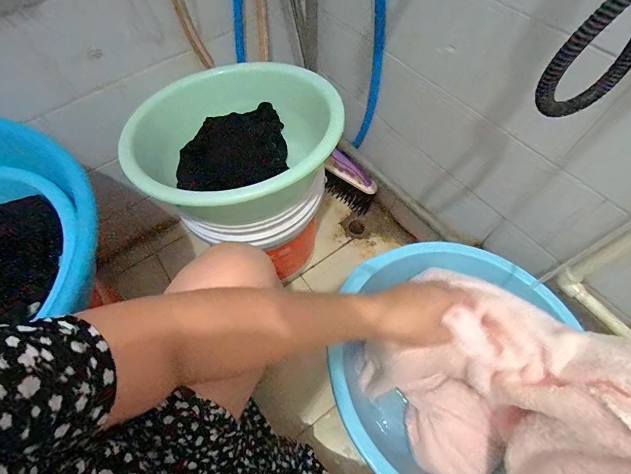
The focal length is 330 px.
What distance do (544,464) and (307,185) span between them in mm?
460

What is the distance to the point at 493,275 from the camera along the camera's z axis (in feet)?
1.77

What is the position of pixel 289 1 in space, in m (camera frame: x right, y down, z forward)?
(-0.055, -0.474, 0.655)

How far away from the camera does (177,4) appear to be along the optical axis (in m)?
0.56

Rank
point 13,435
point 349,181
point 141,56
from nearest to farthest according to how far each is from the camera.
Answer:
point 13,435
point 141,56
point 349,181

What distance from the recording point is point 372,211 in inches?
38.36

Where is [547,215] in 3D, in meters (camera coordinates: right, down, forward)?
(0.362, -0.034, 0.546)

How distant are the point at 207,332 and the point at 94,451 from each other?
0.368 feet

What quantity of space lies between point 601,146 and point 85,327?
582 millimetres

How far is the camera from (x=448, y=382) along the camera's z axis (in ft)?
1.68

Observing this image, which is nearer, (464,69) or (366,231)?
(464,69)

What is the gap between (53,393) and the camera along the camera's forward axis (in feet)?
0.65

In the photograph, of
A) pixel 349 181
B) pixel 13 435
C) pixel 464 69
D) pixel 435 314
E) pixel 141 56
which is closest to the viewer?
pixel 13 435

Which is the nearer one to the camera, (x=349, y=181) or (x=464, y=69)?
(x=464, y=69)

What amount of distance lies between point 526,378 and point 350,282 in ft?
0.76

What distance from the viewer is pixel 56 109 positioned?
0.57 m

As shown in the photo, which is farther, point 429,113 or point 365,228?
point 365,228

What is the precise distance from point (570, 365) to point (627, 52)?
0.29 meters

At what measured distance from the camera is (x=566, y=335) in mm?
375

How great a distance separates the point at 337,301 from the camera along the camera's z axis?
13.32 inches

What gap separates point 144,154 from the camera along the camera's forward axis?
0.53 metres

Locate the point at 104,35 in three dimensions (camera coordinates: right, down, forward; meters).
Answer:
(-0.360, -0.341, 0.536)

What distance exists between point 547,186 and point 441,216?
0.822 feet
